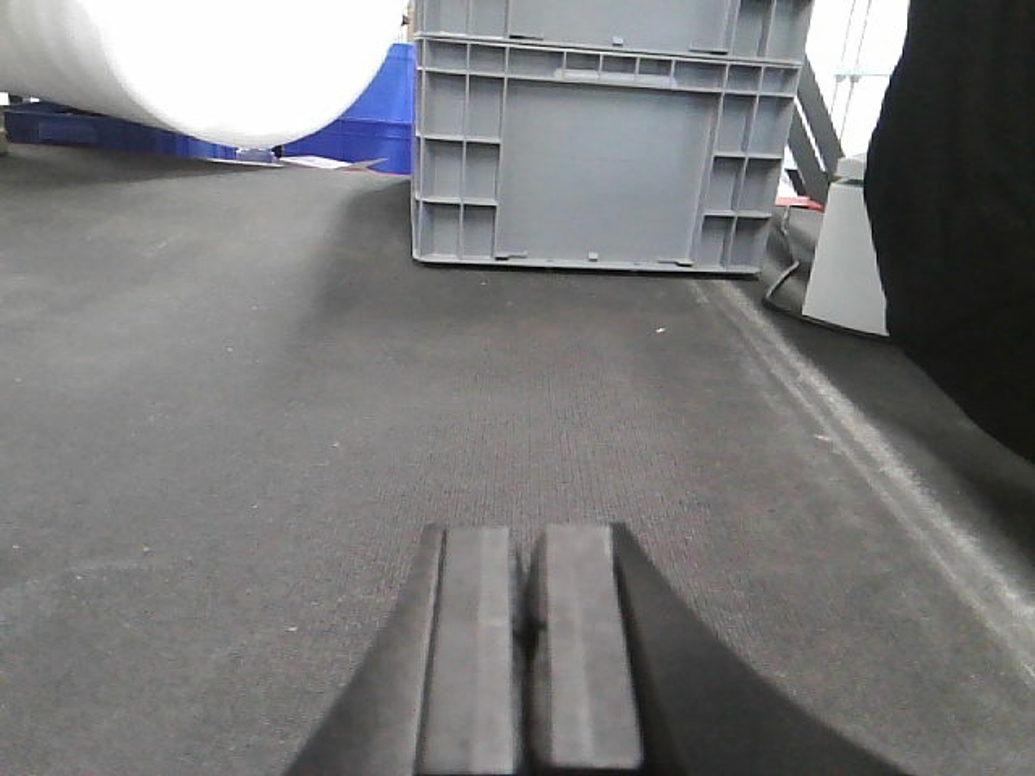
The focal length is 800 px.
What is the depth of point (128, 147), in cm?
141.0
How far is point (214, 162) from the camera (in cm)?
135.3
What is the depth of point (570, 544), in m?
0.109
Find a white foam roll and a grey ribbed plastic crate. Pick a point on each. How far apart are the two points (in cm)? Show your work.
White foam roll: pixel (196, 67), depth ≈ 116.5 cm
Grey ribbed plastic crate: pixel (607, 136), depth ≈ 84.2 cm
Gap in the image plane ≈ 59.1 cm
Depth gap = 116.5 − 84.2 = 32.3 cm
Straight-line distance = √(gap in the image plane² + depth gap²) = √(59.1² + 32.3²) = 67.4 cm
